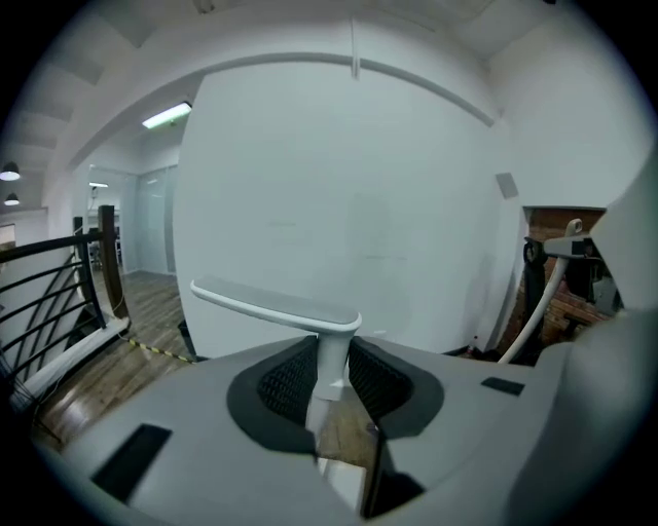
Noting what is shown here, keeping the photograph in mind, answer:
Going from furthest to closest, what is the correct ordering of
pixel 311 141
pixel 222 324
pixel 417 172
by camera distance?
1. pixel 222 324
2. pixel 417 172
3. pixel 311 141

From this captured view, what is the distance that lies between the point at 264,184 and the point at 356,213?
1.619 ft

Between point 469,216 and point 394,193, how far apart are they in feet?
2.022

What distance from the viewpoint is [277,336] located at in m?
0.871

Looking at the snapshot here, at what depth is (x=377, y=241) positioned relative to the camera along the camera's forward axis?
81.7 cm

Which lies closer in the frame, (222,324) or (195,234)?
(195,234)

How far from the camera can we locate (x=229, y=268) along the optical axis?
77.4cm

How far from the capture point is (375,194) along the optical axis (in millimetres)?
766

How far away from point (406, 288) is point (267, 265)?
2.680 ft

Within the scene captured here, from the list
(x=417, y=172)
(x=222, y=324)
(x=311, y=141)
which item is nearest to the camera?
(x=311, y=141)

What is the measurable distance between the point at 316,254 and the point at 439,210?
0.791 m

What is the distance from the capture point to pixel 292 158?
27.32 inches

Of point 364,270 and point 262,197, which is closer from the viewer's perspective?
point 262,197

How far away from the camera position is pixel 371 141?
27.66 inches

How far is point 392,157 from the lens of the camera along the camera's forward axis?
28.72 inches

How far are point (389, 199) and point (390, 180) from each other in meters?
0.110

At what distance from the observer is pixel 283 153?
68.4 centimetres

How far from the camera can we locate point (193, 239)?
2.368 ft

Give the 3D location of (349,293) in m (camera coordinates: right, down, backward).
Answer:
(0.105, 0.179, -0.859)

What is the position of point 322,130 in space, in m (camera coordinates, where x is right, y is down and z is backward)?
(-0.042, -0.687, -0.673)

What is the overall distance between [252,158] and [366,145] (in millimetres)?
606

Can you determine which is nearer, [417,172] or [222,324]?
[417,172]

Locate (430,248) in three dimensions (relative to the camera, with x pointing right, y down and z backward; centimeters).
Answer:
(61.0, -8.2, -85.2)
